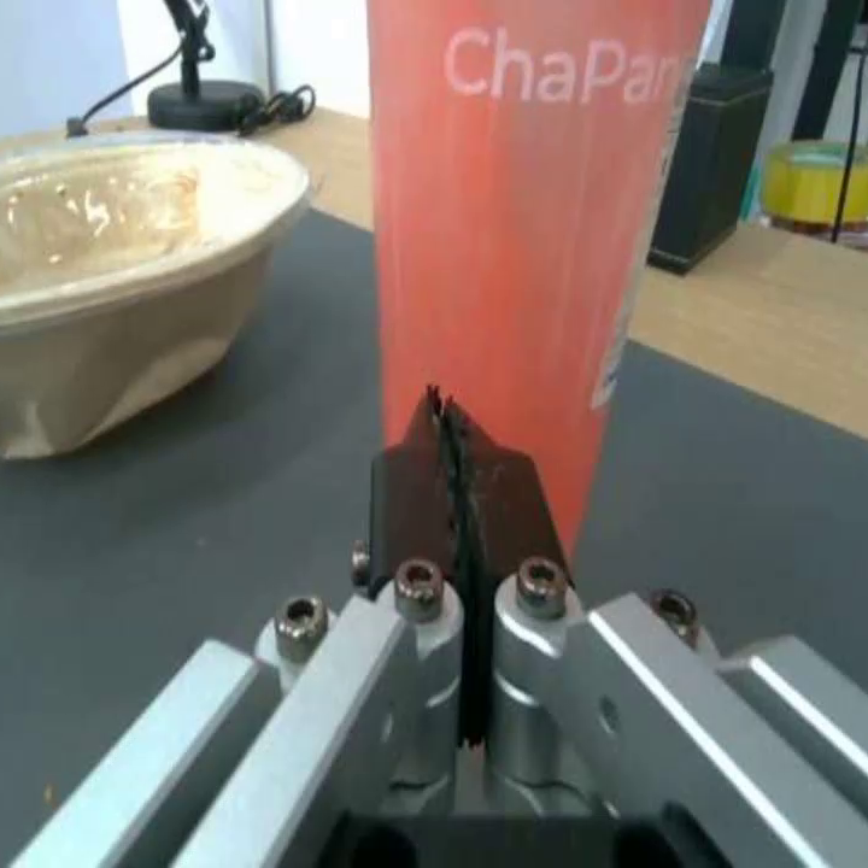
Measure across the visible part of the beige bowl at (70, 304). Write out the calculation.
Physical size ≈ 13.0 cm
Edges: (27, 152), (106, 429)
Size in pixels = sqrt((106 - 27)^2 + (429 - 152)^2) = 288 px
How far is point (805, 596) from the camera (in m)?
0.22
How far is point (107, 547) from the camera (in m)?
0.22
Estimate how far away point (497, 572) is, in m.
0.10
